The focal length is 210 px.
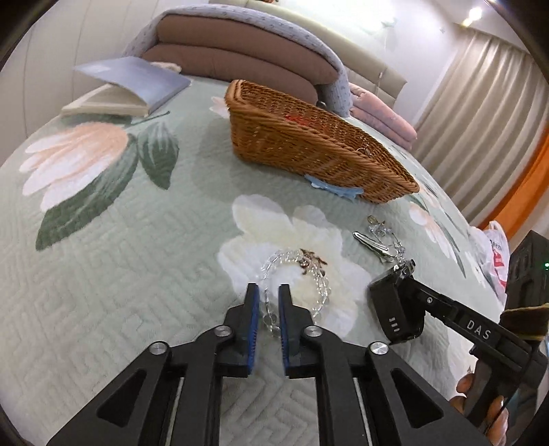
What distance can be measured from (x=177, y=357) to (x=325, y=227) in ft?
0.571

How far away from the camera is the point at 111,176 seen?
0.467 feet

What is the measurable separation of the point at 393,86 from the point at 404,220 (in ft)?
6.657

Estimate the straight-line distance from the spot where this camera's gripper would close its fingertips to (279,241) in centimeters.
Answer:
4.7

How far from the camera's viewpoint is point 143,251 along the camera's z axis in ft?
0.386

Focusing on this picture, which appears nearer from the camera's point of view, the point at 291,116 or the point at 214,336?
the point at 214,336

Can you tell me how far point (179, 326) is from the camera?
0.326 feet

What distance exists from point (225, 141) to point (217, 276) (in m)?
0.184

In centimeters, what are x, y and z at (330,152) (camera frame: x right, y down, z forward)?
(6.1, -8.4, 19.8)

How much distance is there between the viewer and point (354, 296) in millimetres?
159

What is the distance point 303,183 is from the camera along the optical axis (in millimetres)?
240

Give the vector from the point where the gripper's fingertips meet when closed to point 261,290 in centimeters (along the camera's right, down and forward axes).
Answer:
(-0.5, 0.1, 0.2)

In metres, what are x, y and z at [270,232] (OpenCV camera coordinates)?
(0.000, -0.001, 0.169)

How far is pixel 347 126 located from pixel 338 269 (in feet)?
0.992

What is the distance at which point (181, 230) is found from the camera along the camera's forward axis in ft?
0.457

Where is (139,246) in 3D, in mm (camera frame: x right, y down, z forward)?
(-84, 8, 119)

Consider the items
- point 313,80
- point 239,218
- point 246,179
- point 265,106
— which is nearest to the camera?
point 239,218

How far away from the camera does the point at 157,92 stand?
0.249 meters

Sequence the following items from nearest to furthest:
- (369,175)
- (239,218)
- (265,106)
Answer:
(239,218) < (369,175) < (265,106)

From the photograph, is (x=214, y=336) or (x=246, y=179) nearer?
(x=214, y=336)

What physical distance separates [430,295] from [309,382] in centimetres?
11.0

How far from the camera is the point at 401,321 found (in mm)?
131

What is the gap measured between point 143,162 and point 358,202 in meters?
0.263

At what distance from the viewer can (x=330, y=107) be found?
736 mm

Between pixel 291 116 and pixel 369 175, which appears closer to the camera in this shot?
pixel 369 175

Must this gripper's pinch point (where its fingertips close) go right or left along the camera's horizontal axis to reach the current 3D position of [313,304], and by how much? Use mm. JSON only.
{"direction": "right", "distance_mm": 30}

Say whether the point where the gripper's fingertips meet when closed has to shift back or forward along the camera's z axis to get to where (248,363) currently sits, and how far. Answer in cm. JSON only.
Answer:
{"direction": "back", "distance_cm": 6.4}
